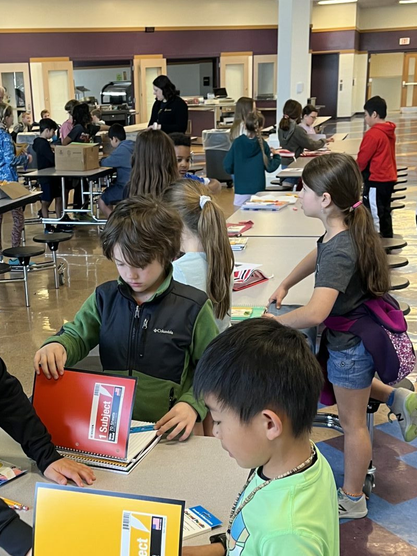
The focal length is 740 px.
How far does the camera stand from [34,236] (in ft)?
29.9

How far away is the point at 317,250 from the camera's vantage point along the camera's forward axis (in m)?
3.12

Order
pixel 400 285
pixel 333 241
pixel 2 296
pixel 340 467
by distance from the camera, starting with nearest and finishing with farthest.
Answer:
pixel 333 241 → pixel 340 467 → pixel 400 285 → pixel 2 296

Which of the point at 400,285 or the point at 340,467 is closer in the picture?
the point at 340,467

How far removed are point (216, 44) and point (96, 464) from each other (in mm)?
20281

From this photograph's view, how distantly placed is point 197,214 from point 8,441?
1187 millimetres

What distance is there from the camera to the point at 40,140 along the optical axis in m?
9.39

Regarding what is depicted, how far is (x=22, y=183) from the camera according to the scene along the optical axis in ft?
27.0

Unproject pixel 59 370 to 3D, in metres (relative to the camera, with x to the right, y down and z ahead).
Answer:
(-0.41, 0.25, 2.01)

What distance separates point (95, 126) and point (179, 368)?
946 cm

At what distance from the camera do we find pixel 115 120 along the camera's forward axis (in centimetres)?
1609

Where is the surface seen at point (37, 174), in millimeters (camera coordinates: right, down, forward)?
(-1967, -1176, 8553)

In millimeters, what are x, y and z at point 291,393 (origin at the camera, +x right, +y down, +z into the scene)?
(137, 192, 1238)

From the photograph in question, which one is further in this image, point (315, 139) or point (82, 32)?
point (82, 32)

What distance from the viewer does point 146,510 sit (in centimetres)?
128

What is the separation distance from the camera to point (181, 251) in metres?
2.95

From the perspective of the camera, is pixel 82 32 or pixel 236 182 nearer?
pixel 236 182

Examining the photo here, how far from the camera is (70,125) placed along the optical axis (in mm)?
10953

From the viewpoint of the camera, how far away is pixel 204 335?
235 centimetres

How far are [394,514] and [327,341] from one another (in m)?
0.83

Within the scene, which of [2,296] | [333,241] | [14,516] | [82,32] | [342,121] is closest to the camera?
[14,516]

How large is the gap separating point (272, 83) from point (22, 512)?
22.3 metres

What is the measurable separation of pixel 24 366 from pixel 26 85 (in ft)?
50.1
